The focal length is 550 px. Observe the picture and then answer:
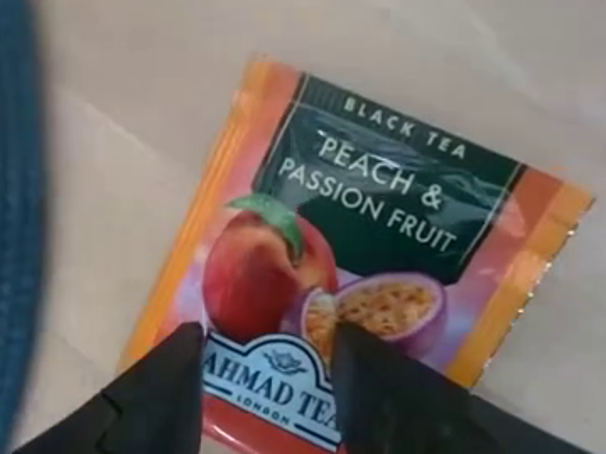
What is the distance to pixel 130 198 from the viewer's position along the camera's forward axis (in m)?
0.109

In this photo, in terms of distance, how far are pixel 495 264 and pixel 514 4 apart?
0.151ft

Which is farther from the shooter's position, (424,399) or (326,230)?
(326,230)

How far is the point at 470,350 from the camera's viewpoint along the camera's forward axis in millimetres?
98

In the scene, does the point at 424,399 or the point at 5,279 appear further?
the point at 5,279

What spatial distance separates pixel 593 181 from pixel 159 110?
8.1 centimetres

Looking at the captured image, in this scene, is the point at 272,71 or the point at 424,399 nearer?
the point at 424,399

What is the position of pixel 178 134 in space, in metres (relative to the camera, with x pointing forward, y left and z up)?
(0.107, 0.025, 0.018)

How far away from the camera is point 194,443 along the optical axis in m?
0.087

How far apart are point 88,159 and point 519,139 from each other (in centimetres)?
8.3

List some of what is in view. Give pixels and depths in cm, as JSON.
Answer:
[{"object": "orange peach tea sachet", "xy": [360, 326], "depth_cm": 9.9}]

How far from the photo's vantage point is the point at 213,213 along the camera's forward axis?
100 millimetres

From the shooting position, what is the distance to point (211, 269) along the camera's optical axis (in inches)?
3.96

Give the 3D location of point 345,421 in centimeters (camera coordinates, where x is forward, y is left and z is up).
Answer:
(9.8, -0.7, -3.5)

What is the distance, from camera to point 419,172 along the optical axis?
3.77 inches

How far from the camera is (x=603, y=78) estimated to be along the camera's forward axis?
10.4 centimetres

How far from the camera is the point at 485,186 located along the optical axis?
0.095 meters

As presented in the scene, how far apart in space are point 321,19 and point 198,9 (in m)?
0.024
